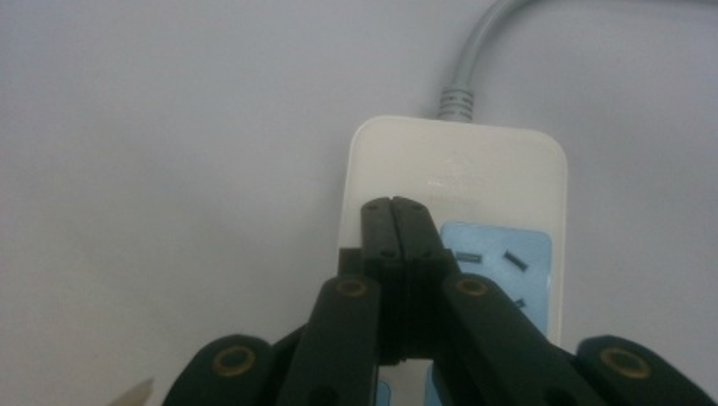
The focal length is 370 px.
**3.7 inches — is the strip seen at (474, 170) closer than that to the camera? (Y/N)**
N

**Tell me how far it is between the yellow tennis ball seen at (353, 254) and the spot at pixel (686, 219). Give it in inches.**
not in view

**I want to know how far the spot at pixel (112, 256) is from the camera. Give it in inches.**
5.8 inches

